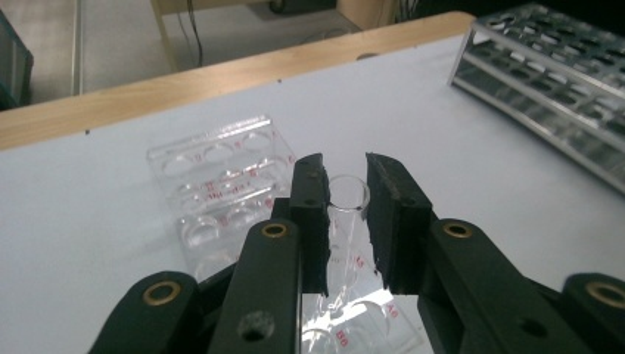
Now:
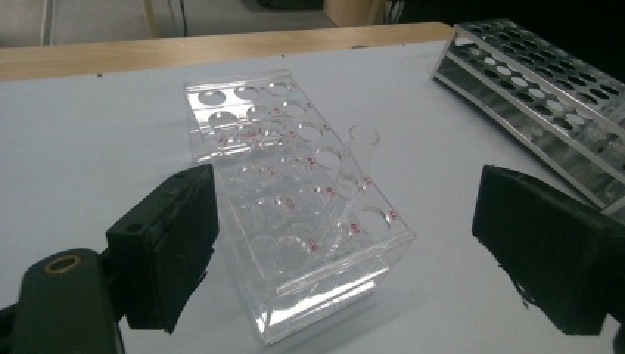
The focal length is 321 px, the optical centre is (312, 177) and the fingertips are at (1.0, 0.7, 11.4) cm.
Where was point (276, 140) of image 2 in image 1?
[253, 203]
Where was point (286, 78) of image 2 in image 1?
[266, 127]
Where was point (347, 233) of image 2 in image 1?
[336, 345]
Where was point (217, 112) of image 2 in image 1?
[186, 181]
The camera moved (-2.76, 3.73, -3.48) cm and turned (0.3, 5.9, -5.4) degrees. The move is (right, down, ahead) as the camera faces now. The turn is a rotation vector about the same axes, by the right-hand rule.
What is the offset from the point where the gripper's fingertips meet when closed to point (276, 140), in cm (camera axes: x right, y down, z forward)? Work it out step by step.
In image 1: (253, 203)
Lens distortion: small
Without the rotation = (253, 203) rotated by (-0.3, -5.9, 5.4) degrees = (216, 198)
Shift in x = 216 - 276 = -60 px
Pixels from centre = 216 - 312 = -96 px
Depth = (focal length * move right - pixels from centre * move ahead) / shift = (321 * (-2.76) - (-96) * (-3.48)) / (-60) = (-885.96 - 334.08) / (-60) = -1220.04 / (-60) = 20.3 cm
Right of the camera = (x - centre x) * depth / focal length = (276 - 312) * 20.3 / 321 = -2.3 cm
Down from the camera = (y - centre y) * depth / focal length = (140 - 177) * 20.3 / 321 = -2.3 cm
From the fingertips = (right, down, depth) - fingertips = (-2.3, -2.3, 20.3) - (1.0, 0.7, 11.4) = (-3.3, -3.0, 8.9) cm
Between the fingers? no
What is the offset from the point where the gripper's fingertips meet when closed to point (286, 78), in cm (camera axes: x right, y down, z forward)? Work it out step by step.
In image 1: (266, 127)
Lens distortion: small
Without the rotation = (266, 127) rotated by (-0.3, -5.9, 5.4) degrees = (237, 122)
Shift in x = 237 - 286 = -49 px
Pixels from centre = 237 - 312 = -75 px
Depth = (focal length * move right - pixels from centre * move ahead) / shift = (321 * (-2.76) - (-75) * (-3.48)) / (-49) = (-885.96 - 261) / (-49) = -1146.96 / (-49) = 23.4 cm
Right of the camera = (x - centre x) * depth / focal length = (286 - 312) * 23.4 / 321 = -1.9 cm
Down from the camera = (y - centre y) * depth / focal length = (78 - 177) * 23.4 / 321 = -7.2 cm
From the fingertips = (right, down, depth) - fingertips = (-1.9, -7.2, 23.4) - (1.0, 0.7, 11.4) = (-2.9, -7.9, 12.0) cm
Between the fingers? no
